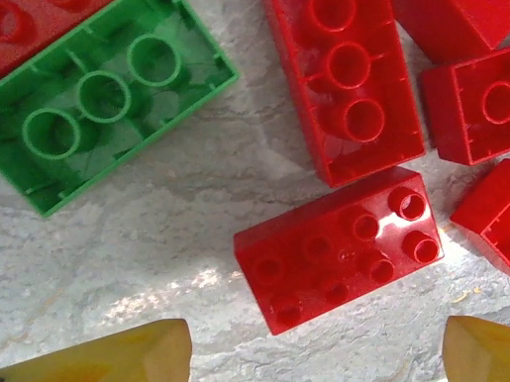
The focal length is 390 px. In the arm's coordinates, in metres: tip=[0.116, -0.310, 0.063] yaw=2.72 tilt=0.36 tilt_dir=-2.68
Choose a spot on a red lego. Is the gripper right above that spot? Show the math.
Red lego: pixel (319, 256)
Spot straight below the gripper: (293, 291)
Offset right in the picture ~ 0.008 m
Offset up in the picture ~ 0.011 m
Picture right, in the arm's axes = (cos(yaw), sin(yaw)) = (cos(2.72), sin(2.72)) = (-0.912, 0.409)
Picture up, in the arm's axes = (-sin(yaw), cos(yaw)) = (-0.409, -0.912)
Move = offset right * picture right + offset up * picture up = 0.008 * (-0.912, 0.409) + 0.011 * (-0.409, -0.912) = (-0.012, -0.007) m
Target = tip + move = (0.116, -0.310) + (-0.012, -0.007) = (0.104, -0.317) m
Length of the move = sqrt((-0.012)**2 + (-0.007)**2) = 0.014 m
Lined up (within 0.02 m)? 0.014 < 0.02, so yes
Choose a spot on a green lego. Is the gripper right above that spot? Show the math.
Green lego: pixel (134, 69)
Spot straight below the gripper: (293, 291)
Offset right in the picture ~ -0.041 m
Offset up in the picture ~ 0.065 m
Picture right, in the arm's axes = (cos(yaw), sin(yaw)) = (cos(2.72), sin(2.72)) = (-0.912, 0.409)
Picture up, in the arm's axes = (-sin(yaw), cos(yaw)) = (-0.409, -0.912)
Move = offset right * picture right + offset up * picture up = -0.041 * (-0.912, 0.409) + 0.065 * (-0.409, -0.912) = (0.011, -0.076) m
Target = tip + move = (0.116, -0.310) + (0.011, -0.076) = (0.127, -0.386) m
Length of the move = sqrt(0.011**2 + (-0.076)**2) = 0.077 m
Lined up (within 0.02 m)? 0.077 >= 0.02, so no
